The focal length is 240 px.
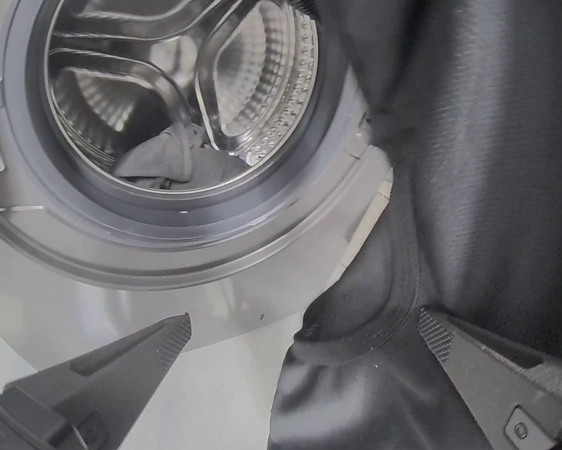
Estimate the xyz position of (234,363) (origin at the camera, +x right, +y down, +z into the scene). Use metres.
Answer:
(-0.095, 0.280, 0.459)

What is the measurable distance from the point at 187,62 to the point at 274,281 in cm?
41.8

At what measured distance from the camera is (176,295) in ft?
1.03

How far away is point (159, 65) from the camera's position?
0.35 metres

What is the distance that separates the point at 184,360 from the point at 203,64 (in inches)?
22.12

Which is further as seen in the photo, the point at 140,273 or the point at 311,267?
the point at 311,267

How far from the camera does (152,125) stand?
1.413ft

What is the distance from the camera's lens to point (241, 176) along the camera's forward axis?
34.2 cm

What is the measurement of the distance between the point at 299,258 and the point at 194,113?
345 mm

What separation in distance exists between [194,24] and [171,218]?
33.6cm

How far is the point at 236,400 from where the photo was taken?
15.92 inches

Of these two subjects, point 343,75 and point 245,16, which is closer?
point 343,75

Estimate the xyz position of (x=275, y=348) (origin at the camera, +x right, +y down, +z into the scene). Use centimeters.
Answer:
(-1.5, 27.0, 50.7)

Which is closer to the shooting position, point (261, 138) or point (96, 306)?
point (96, 306)

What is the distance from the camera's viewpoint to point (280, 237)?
0.34 meters

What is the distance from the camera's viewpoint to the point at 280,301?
478 millimetres

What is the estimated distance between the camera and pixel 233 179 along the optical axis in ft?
1.12
